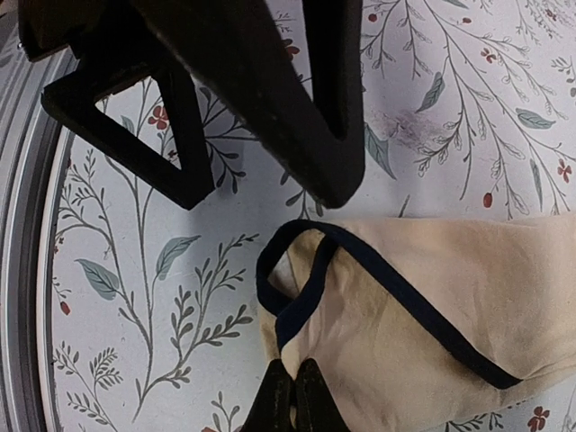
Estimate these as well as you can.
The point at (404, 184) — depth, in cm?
13.6 cm
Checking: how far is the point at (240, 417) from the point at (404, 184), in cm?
13.2 cm
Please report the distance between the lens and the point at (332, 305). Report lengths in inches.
4.7 in
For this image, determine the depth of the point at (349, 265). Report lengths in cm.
12.4 cm
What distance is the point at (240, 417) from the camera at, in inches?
4.6 in
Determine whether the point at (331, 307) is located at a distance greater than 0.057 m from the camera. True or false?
true
